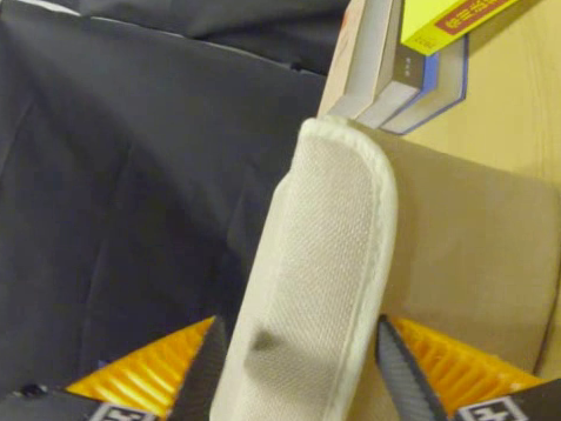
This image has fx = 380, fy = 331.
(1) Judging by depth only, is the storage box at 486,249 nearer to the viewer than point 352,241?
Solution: no
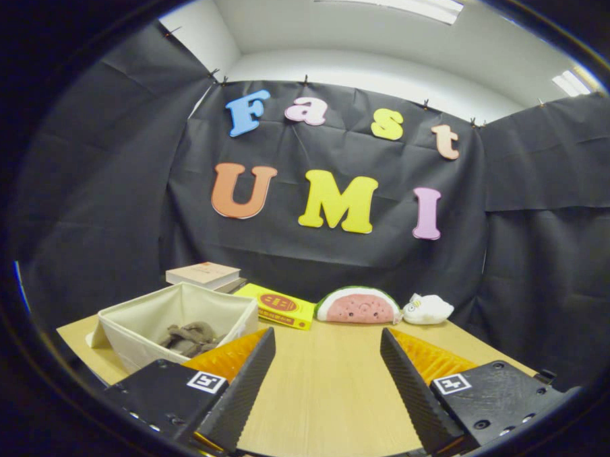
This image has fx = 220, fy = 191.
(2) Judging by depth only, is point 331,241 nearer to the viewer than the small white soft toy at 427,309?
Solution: no
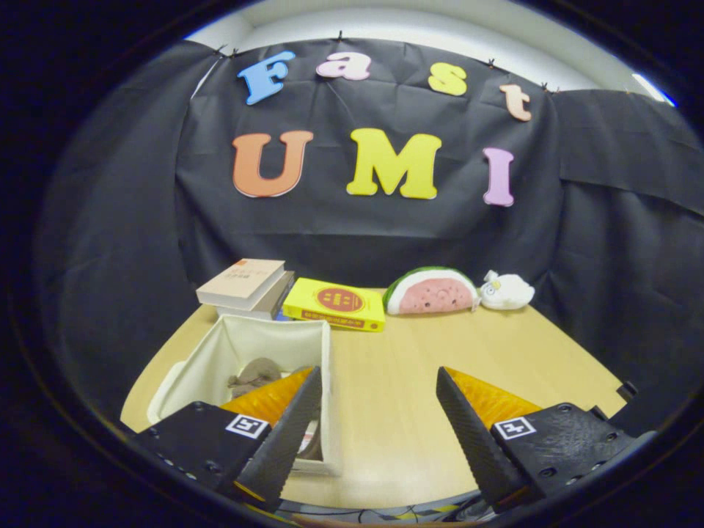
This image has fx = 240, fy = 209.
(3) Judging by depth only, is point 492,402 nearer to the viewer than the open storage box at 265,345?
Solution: yes
